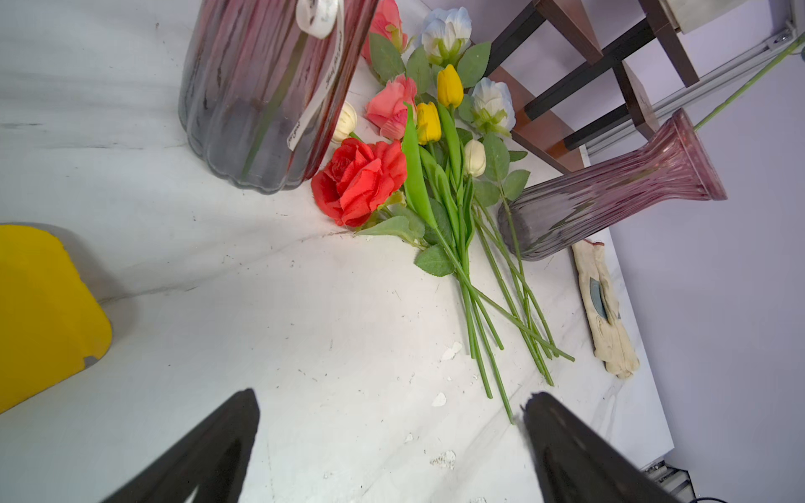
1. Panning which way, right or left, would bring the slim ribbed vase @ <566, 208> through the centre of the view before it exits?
Right
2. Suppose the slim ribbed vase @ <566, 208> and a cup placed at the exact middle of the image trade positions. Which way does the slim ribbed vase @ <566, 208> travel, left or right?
Left
